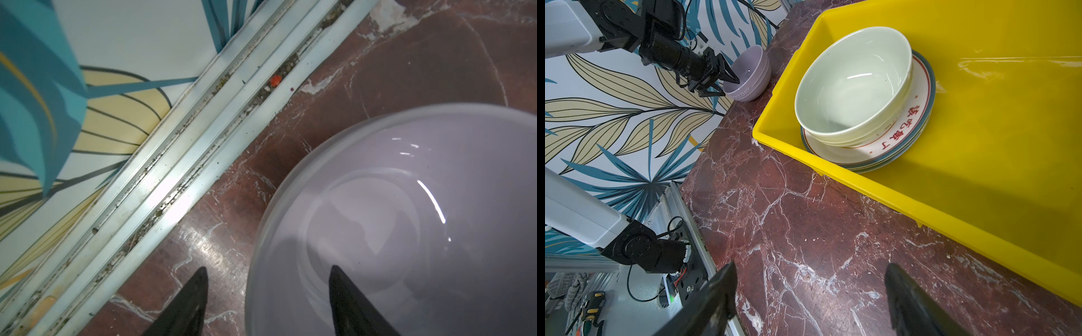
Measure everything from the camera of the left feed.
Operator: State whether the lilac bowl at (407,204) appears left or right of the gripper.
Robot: right
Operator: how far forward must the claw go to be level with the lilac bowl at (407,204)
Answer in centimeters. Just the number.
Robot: 3.5
